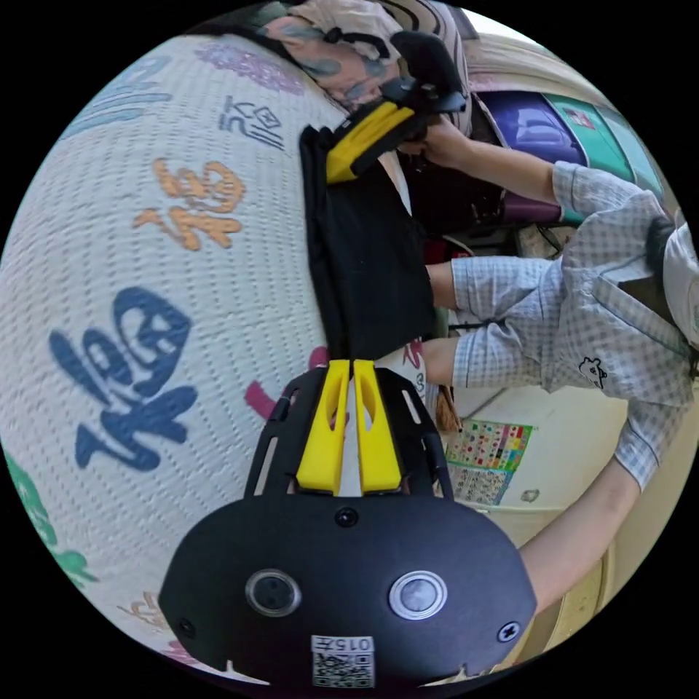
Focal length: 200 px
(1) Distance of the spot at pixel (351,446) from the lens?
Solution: Somewhere near 220 millimetres.
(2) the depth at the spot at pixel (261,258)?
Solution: Roughly 124 millimetres.
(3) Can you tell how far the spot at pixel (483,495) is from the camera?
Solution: The spot at pixel (483,495) sits about 1749 millimetres away.
